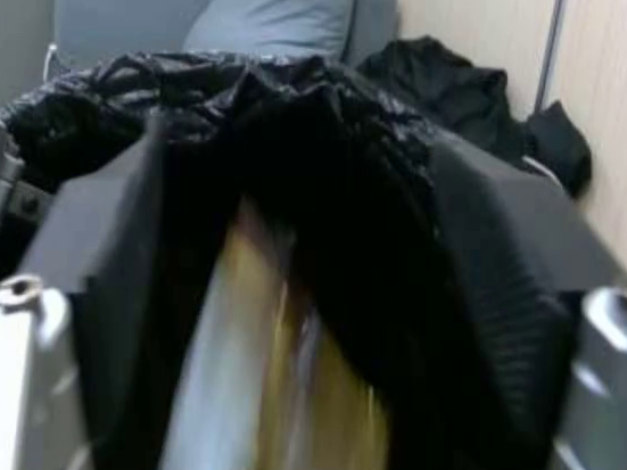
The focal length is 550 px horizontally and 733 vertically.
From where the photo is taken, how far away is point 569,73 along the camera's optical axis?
1.053 m

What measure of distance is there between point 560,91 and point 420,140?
985 millimetres

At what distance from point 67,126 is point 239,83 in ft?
0.212

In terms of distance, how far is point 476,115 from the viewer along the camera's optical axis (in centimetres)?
107.4

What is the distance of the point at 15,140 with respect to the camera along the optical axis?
0.196m

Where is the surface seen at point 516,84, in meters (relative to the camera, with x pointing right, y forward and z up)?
(0.404, 1.143, 0.227)

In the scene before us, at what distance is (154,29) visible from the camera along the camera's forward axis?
1.729 meters

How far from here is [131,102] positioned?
0.198m

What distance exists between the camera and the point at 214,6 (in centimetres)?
153.6

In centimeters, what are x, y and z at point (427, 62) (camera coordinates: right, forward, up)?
(24.2, 120.6, 27.9)

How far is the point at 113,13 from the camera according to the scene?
1.707 meters

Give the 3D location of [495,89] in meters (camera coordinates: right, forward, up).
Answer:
(0.356, 1.119, 0.216)

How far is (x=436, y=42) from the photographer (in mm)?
1255

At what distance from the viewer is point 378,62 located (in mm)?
1283
